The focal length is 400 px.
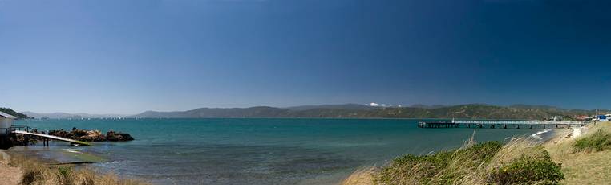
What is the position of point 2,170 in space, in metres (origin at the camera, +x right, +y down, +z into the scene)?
(-12.48, 3.20, 16.56)

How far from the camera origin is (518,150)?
372 inches

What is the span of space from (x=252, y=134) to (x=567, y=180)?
7224 cm

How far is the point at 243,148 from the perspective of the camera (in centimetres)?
4248

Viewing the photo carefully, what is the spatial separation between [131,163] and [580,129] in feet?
132

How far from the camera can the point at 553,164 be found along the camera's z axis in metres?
9.11

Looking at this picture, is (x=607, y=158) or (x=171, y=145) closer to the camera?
(x=607, y=158)

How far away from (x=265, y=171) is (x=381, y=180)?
14741 millimetres

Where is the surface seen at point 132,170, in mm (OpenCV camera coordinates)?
(-10365, 4649, 24067)

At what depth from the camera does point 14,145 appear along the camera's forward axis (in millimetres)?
43877

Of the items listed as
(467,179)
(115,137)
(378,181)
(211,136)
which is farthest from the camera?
(211,136)

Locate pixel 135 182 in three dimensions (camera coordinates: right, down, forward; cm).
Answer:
(-574, 303, 1358)

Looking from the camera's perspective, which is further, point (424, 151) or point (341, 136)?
point (341, 136)

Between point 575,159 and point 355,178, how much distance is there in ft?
26.3

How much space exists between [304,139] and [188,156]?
96.0 feet

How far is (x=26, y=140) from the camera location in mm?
47066

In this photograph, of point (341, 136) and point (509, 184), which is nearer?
point (509, 184)

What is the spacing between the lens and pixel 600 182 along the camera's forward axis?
9.03 meters

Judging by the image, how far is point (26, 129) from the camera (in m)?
51.6

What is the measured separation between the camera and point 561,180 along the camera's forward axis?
9471 millimetres

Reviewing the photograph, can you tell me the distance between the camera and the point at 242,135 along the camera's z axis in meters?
75.7

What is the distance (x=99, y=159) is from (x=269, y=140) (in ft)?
101

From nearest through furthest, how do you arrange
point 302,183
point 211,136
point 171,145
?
point 302,183
point 171,145
point 211,136
